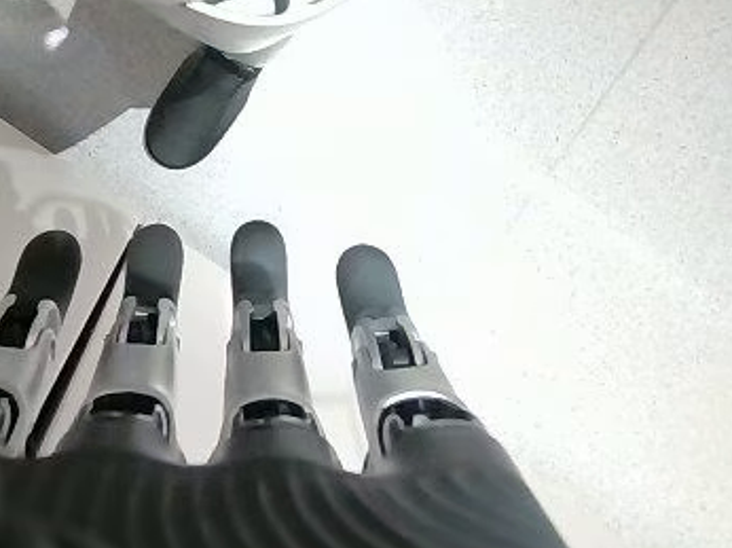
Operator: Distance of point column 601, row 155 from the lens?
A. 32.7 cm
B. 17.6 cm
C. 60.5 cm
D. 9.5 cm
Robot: C
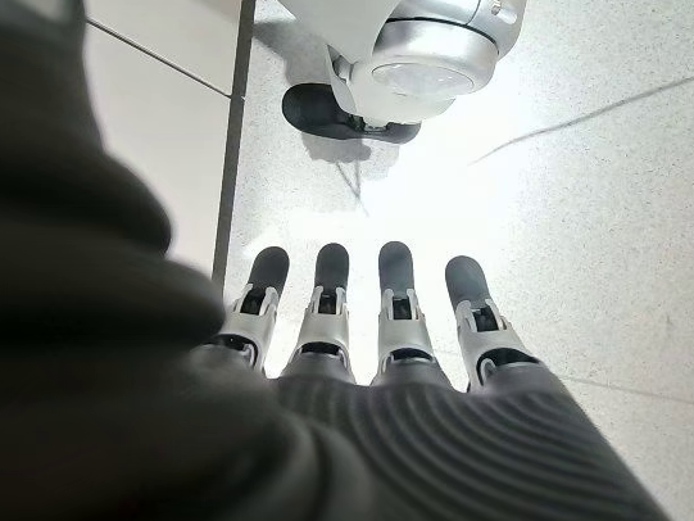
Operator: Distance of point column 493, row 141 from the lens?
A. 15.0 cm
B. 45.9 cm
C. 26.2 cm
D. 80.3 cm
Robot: B
